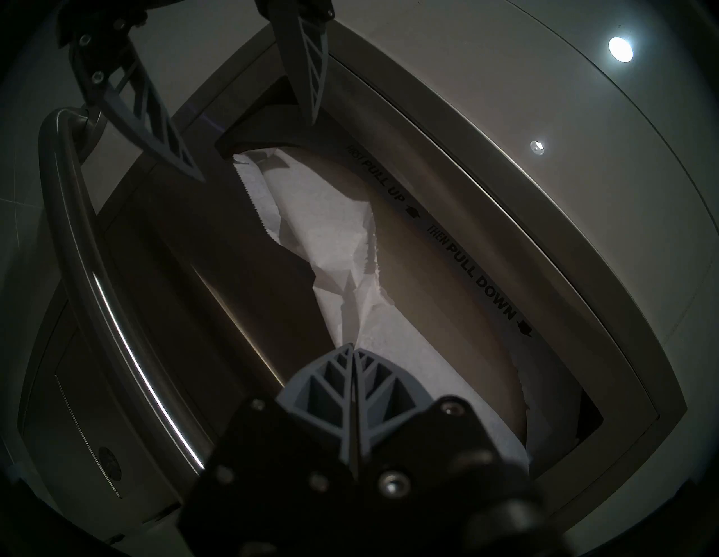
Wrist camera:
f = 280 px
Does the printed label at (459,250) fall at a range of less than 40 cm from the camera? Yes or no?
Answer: yes
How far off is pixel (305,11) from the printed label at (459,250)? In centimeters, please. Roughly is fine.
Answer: approx. 17 cm
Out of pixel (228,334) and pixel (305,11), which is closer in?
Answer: pixel (305,11)
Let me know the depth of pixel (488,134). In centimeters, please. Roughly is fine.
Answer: approx. 16 cm
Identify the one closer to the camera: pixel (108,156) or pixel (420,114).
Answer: pixel (420,114)
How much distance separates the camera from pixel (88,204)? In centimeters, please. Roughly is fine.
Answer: approx. 17 cm
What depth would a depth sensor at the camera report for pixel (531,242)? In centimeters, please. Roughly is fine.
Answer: approx. 15 cm
